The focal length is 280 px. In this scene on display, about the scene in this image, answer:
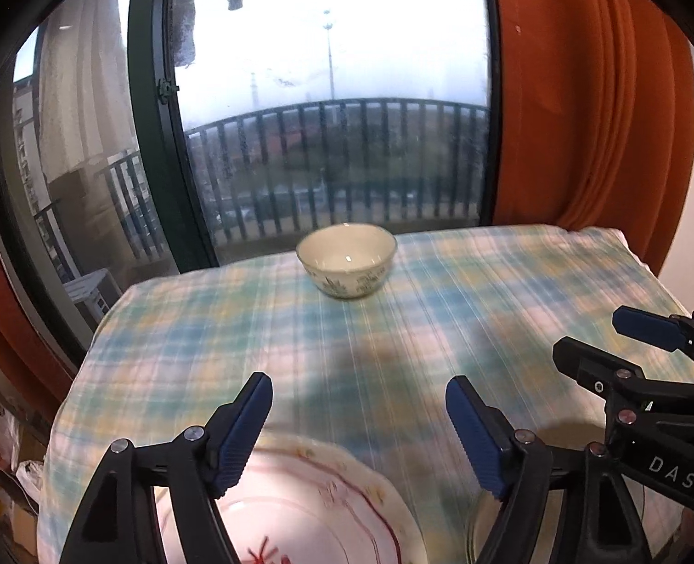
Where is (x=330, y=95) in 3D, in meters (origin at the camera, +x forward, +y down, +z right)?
(0.484, -0.381, -0.036)

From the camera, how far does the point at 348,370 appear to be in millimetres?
279

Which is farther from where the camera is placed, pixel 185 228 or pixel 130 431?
pixel 185 228

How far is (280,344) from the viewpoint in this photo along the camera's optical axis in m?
0.313

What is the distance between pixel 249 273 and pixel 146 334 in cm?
19.4

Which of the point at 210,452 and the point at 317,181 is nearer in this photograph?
the point at 210,452

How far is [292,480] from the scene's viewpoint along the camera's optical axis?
0.152 m

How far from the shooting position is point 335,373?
277 mm

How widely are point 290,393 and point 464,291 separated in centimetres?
26.1

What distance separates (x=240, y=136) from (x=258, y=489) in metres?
0.602

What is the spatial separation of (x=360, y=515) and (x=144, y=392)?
0.932ft

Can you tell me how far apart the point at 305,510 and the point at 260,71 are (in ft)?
2.176

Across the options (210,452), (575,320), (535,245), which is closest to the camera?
(210,452)

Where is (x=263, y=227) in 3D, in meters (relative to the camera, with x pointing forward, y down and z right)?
(0.649, -0.132, -0.199)

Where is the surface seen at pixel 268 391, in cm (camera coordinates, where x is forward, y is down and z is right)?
(10.3, 4.3, -3.2)

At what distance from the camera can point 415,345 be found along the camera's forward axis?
0.980 ft

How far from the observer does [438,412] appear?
23.0cm

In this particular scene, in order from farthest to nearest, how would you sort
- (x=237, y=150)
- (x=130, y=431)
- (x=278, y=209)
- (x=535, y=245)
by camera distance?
(x=278, y=209) → (x=237, y=150) → (x=535, y=245) → (x=130, y=431)

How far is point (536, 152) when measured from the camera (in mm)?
418

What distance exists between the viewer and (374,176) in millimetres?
603

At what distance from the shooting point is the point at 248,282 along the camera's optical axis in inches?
16.45

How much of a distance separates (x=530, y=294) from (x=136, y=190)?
7.670ft
